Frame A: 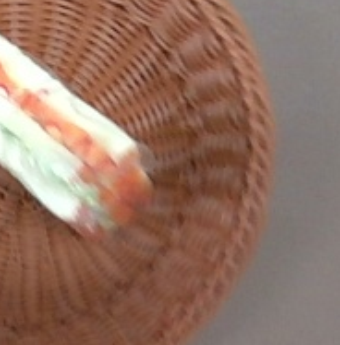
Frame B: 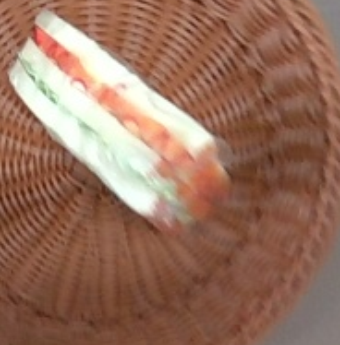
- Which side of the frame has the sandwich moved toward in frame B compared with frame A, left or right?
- right
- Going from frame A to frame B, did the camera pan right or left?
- left
